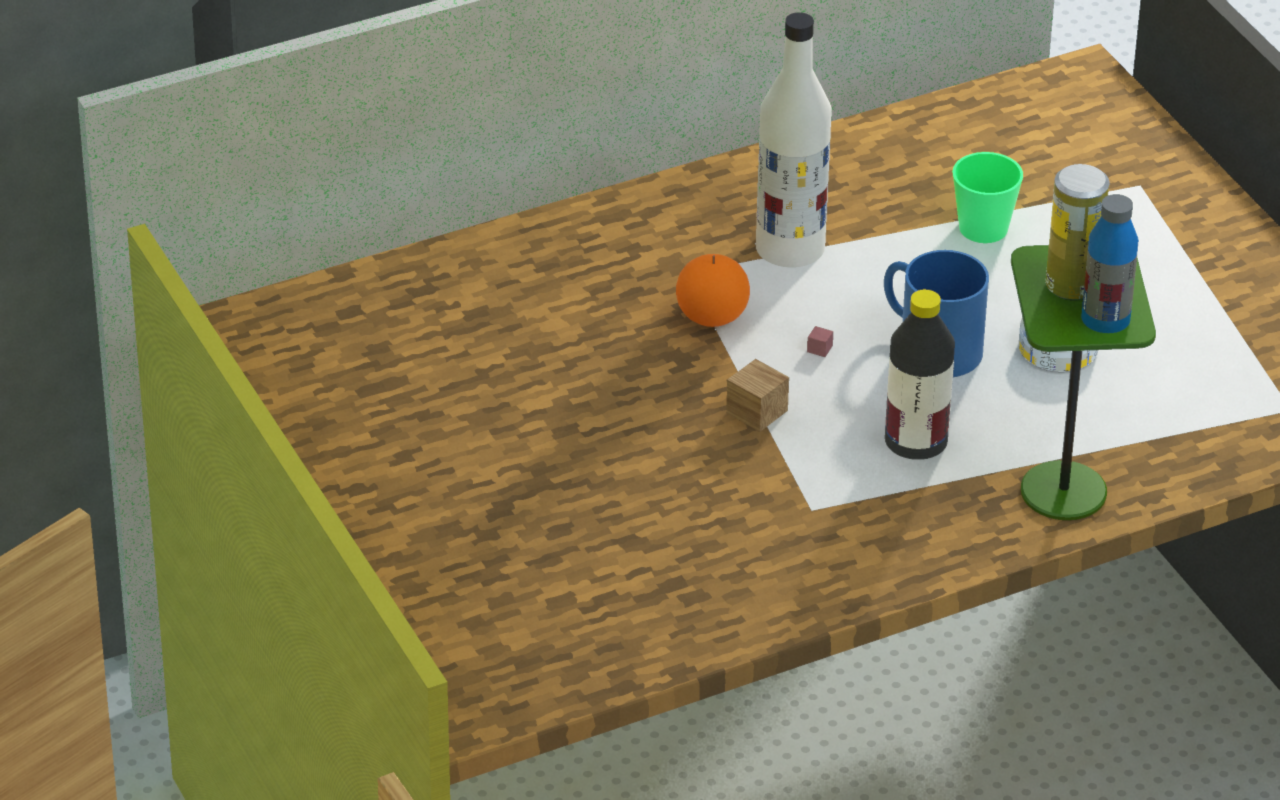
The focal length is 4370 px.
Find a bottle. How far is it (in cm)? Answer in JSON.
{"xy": [1111, 267], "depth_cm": 421.4}
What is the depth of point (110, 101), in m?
4.641
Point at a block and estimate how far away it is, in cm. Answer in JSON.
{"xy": [757, 395], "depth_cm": 452.5}
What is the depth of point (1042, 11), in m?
5.193
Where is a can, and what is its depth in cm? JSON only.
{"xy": [1073, 227], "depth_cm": 424.3}
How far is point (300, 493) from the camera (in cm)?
429.0
